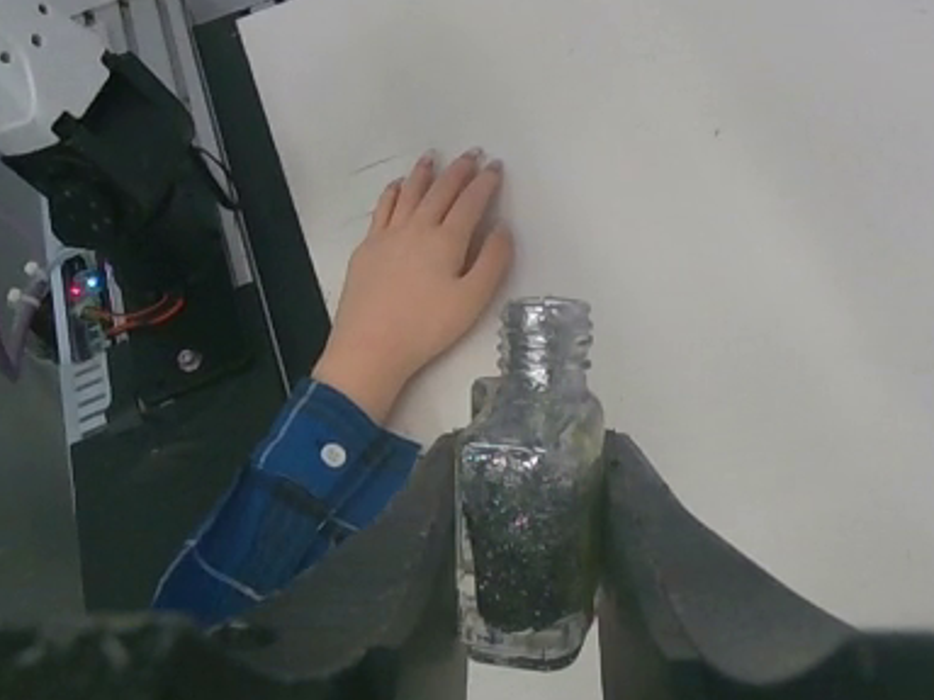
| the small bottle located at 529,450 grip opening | 2 centimetres |
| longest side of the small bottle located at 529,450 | 5 centimetres |
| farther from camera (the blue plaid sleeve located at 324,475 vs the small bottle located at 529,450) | the blue plaid sleeve |
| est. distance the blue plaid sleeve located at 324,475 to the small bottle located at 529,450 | 36 centimetres |
